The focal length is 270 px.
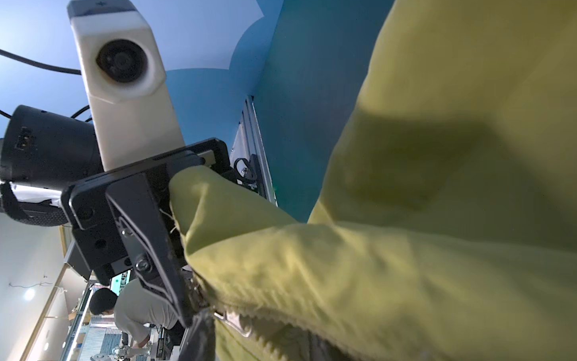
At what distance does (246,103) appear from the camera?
0.639 m

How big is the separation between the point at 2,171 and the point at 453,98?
0.272m

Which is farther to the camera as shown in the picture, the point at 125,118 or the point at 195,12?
the point at 195,12

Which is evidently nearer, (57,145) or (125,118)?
(125,118)

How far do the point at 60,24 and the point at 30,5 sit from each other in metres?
0.049

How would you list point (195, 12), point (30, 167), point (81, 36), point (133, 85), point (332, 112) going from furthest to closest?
1. point (195, 12)
2. point (332, 112)
3. point (30, 167)
4. point (133, 85)
5. point (81, 36)

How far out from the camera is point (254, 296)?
0.086 meters

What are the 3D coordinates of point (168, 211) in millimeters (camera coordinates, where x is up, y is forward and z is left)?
(-15, 132, 63)

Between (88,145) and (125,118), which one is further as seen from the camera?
(88,145)

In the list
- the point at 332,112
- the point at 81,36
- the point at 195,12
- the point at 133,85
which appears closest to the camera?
the point at 81,36

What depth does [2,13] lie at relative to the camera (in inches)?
16.40

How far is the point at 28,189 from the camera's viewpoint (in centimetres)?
17.5

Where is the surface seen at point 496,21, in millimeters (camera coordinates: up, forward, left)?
(54, 105, -73)

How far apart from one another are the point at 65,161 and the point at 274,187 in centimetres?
25.5

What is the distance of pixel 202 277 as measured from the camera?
9.7 cm

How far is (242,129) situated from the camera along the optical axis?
623mm

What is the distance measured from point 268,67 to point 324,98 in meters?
0.265

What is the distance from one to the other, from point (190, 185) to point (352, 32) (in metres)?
0.223

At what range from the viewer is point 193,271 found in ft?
0.331

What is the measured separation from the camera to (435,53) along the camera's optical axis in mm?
119

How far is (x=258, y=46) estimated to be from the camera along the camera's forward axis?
558 mm

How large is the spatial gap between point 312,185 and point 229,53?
1.331 ft

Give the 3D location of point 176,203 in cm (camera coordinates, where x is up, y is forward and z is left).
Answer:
(-1.0, 12.5, 5.5)
